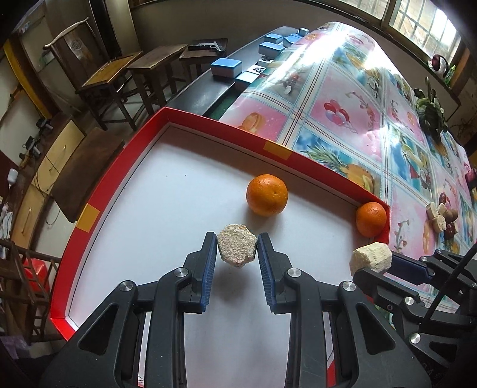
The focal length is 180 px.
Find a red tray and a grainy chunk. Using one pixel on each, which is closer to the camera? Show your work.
Red tray: at (98, 191), depth ≈ 13.1 cm
Grainy chunk: at (237, 249), depth ≈ 11.0 cm
Compare the depths: 11.0 < 13.1
Closer to the camera: grainy chunk
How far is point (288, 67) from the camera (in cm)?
21.4
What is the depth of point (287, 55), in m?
0.23
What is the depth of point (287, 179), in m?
0.17
